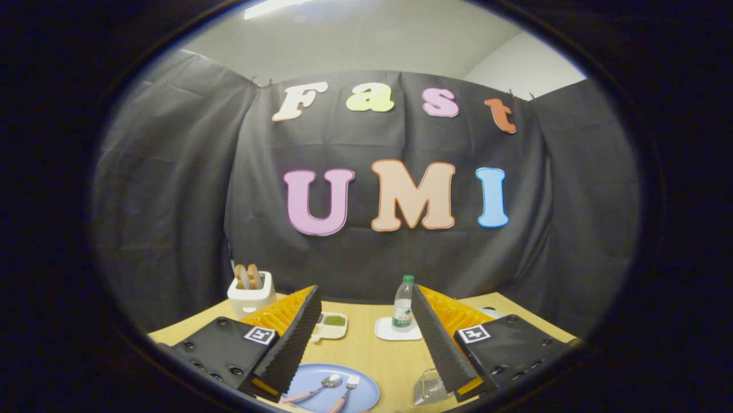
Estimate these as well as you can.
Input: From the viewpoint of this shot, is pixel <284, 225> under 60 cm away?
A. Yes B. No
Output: B.
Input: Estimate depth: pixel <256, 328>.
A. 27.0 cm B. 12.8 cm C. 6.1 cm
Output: C.
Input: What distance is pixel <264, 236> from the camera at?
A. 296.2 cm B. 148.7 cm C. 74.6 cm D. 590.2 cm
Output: C.
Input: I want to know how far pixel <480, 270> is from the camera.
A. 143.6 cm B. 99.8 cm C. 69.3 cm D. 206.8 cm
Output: C.
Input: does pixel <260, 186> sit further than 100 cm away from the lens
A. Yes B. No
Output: B.
